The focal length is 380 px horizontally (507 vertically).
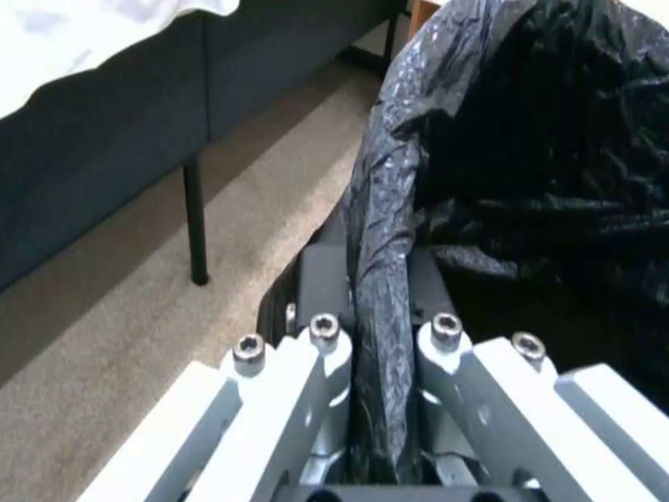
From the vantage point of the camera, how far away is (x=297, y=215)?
76.0 cm

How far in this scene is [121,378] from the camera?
0.484m

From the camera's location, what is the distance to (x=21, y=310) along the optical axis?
0.517m

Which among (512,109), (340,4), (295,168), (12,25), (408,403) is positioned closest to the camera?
(408,403)

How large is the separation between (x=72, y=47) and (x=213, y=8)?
0.146 m

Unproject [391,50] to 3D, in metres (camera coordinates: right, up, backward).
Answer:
(0.202, 0.528, -1.314)

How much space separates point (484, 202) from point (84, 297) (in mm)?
579

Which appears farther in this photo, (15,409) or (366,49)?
(366,49)

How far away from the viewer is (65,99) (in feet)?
0.959

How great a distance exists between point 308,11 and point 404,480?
63.8 centimetres

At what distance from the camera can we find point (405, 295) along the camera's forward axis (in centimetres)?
10.0

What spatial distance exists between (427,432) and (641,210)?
0.152 metres

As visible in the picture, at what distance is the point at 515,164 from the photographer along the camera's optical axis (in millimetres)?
183

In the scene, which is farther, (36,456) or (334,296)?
(36,456)

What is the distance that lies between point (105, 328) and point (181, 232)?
191 millimetres

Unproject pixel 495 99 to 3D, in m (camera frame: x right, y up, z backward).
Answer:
(0.068, 0.048, -0.159)

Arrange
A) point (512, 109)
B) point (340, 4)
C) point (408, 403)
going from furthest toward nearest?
point (340, 4) > point (512, 109) > point (408, 403)

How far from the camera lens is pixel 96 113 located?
0.322 metres

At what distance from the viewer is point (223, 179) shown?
799 mm

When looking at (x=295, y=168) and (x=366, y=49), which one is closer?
(x=295, y=168)

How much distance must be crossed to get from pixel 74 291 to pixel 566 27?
2.096 feet

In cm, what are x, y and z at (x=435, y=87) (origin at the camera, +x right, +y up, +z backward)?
(3.4, 4.2, -12.7)

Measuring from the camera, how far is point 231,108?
51.1 centimetres
